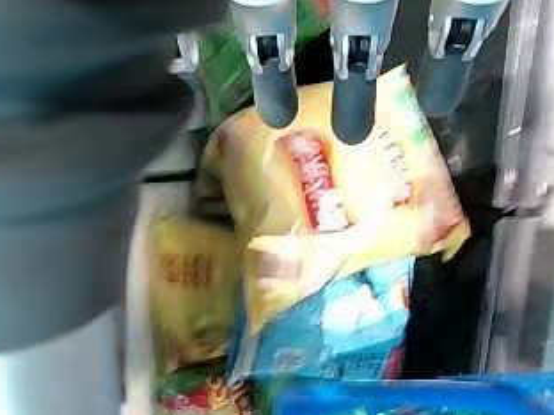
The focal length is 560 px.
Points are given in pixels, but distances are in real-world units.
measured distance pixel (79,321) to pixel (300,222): 46.0 centimetres
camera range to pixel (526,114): 64.3 centimetres
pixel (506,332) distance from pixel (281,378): 29.5 centimetres
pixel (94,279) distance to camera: 6.6 centimetres
